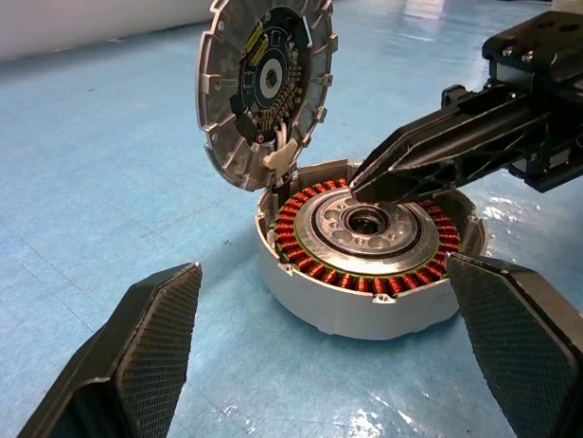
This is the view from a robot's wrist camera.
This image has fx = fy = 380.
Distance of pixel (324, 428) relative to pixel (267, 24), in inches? I get 5.4 inches.
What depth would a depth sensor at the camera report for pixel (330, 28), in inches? I'd estimate 6.4 inches.
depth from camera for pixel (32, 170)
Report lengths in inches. I'd say 8.6 inches.
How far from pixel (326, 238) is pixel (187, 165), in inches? Estimated: 4.6 inches.
